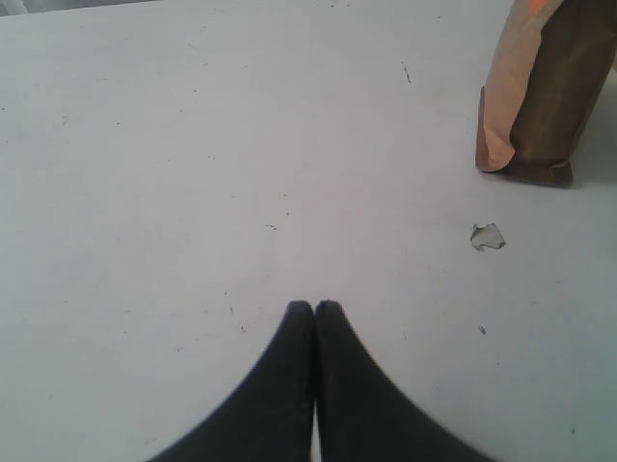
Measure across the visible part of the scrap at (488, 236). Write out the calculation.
Actual span: about 2.0 cm
Endpoints: (469, 238), (502, 236)
Apparent span = sqrt((502 - 469)^2 + (238 - 236)^2) = 33 px
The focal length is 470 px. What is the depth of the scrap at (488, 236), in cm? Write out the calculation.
Distance = focal length * actual span / apparent span = 470 * 2.0 / 33 = 28.5 cm
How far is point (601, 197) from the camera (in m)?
0.315
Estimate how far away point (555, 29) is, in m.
0.264
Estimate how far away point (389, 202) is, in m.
0.327
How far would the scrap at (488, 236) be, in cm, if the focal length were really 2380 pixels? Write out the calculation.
Distance = focal length * actual span / apparent span = 2380 * 2.0 / 33 = 144.2 cm
